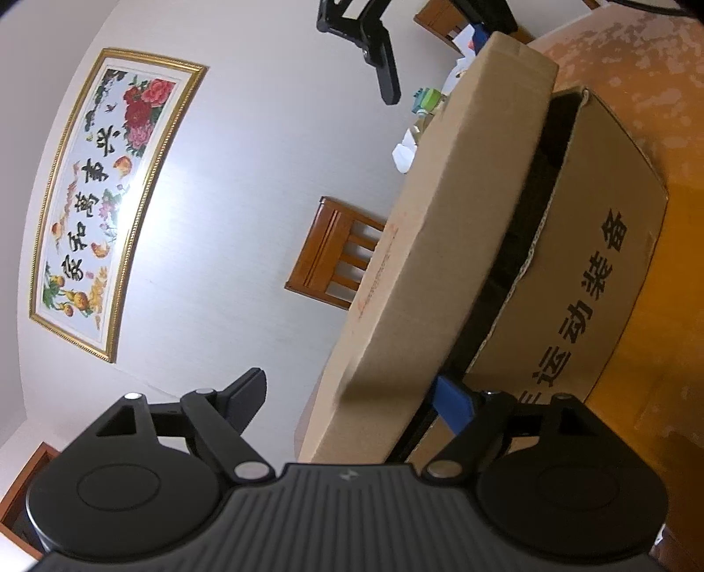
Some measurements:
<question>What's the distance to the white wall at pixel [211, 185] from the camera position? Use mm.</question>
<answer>Approx. 1163 mm</answer>
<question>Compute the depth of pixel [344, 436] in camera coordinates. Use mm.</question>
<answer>Approx. 133 mm</answer>
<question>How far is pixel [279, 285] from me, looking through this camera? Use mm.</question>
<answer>Approx. 1305 mm</answer>
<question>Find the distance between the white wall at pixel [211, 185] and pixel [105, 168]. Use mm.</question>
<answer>Approx. 535 mm</answer>
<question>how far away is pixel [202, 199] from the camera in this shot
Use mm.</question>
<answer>Approx. 1172 mm</answer>
